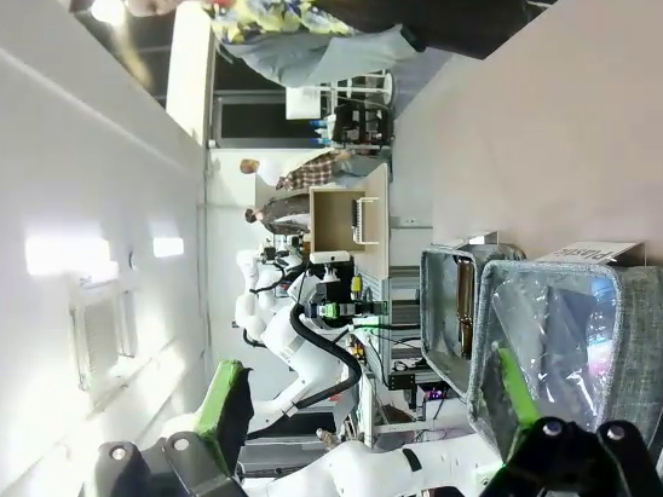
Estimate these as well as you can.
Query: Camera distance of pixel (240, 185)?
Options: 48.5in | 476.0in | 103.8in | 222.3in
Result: 222.3in
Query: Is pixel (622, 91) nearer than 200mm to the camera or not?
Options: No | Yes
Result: No
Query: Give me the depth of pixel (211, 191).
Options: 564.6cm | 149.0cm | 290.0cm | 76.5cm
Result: 564.6cm
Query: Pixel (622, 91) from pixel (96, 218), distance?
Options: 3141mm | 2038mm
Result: 3141mm
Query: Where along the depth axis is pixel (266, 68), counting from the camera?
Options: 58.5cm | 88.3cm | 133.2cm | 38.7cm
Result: 133.2cm
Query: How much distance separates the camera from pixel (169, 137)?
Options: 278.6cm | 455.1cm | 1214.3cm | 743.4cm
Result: 455.1cm
